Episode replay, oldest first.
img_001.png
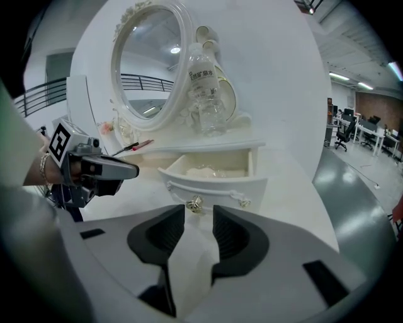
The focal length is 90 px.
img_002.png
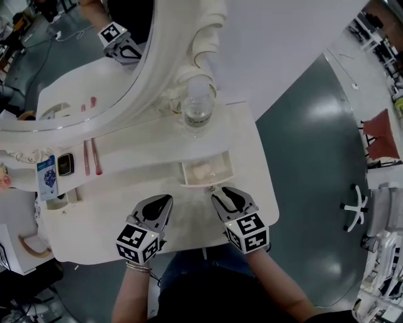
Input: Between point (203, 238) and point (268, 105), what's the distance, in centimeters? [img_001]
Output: 35.8
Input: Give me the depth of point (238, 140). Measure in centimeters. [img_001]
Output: 16.2
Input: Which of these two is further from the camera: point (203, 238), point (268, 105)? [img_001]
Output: point (268, 105)
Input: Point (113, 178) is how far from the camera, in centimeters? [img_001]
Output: 12.9
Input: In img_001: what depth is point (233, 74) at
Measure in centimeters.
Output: 21.7
